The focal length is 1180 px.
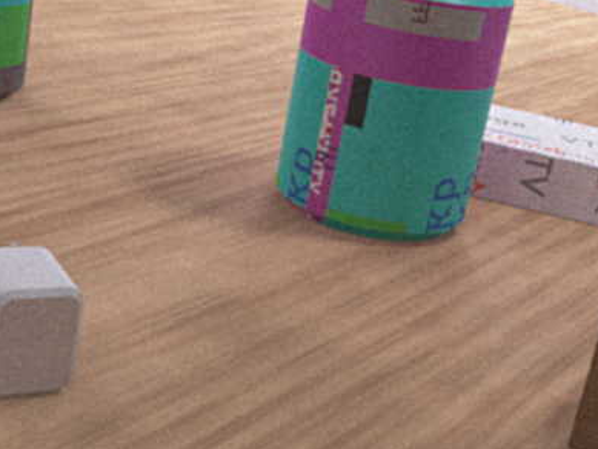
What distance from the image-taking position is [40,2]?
0.757 meters

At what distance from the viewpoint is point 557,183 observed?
0.523 meters

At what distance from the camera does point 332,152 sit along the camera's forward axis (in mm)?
448

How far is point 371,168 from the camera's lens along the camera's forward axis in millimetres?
444

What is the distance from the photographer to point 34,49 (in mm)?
640

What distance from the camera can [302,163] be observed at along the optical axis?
45.9cm

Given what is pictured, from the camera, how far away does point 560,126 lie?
0.572m

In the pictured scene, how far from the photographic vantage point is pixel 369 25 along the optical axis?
428 millimetres

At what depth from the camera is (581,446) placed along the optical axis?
1.081 ft
